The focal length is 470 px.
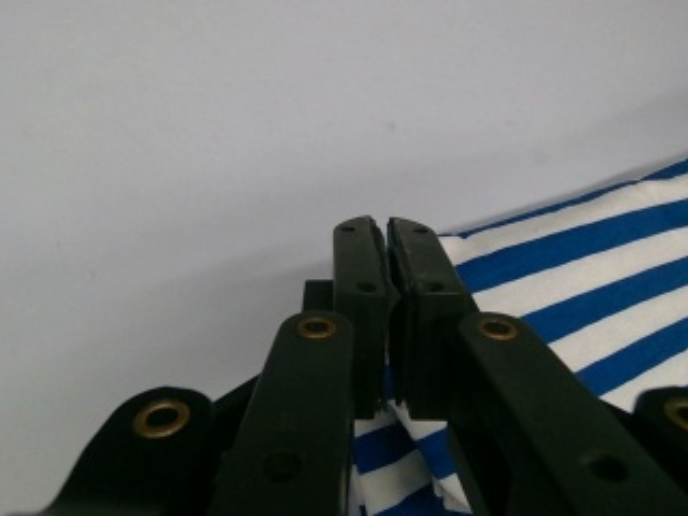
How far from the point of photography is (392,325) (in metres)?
0.093

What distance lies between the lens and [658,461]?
2.25 inches

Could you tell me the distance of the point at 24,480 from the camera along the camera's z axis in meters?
0.119

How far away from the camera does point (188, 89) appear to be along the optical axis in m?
0.179

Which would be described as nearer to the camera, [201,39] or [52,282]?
[52,282]

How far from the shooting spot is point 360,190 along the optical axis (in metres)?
0.172

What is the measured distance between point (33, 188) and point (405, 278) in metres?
0.133

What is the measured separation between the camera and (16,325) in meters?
0.134

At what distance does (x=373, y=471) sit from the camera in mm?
122

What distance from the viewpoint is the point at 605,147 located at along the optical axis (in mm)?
200

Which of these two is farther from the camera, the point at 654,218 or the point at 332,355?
the point at 654,218

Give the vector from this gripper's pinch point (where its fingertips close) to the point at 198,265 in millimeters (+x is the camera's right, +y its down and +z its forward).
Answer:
(-59, -4, 38)

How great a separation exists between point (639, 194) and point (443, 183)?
82 millimetres

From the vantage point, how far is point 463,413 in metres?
0.076

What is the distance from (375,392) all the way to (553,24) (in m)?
0.223

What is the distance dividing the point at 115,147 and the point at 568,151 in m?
0.179

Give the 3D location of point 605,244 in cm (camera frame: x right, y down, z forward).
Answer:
(9.9, -0.5, 17.5)

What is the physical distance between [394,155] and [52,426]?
0.465 ft

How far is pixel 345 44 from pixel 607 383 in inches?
6.62

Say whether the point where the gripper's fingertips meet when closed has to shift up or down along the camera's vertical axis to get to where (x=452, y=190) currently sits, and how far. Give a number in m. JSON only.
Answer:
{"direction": "up", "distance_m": 0.032}

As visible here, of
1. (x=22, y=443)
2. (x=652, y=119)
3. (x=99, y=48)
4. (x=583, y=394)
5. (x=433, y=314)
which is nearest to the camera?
(x=583, y=394)

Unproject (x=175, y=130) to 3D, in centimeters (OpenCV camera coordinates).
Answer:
(-6.2, -4.7, 17.1)

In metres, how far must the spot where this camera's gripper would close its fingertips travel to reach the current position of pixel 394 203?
0.066

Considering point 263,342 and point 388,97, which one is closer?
point 263,342

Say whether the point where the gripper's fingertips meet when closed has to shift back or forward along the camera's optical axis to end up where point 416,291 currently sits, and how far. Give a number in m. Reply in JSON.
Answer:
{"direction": "back", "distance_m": 0.030}

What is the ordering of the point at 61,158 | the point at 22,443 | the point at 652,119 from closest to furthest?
the point at 22,443 → the point at 61,158 → the point at 652,119

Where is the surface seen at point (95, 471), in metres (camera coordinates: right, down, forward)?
(-0.028, 0.024, 0.052)
